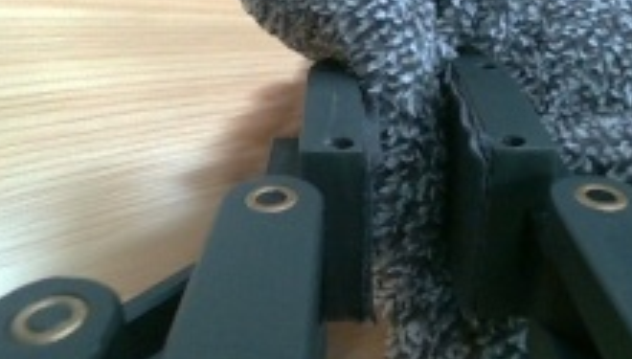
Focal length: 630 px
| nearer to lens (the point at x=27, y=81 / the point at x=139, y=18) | The point at x=27, y=81. |
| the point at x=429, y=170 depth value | 0.102 m. |
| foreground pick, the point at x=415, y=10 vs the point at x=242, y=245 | The point at x=242, y=245. |
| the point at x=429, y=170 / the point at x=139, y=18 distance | 0.133 m. |
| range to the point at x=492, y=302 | 0.089 m. |
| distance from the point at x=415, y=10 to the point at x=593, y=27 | 0.042 m. |
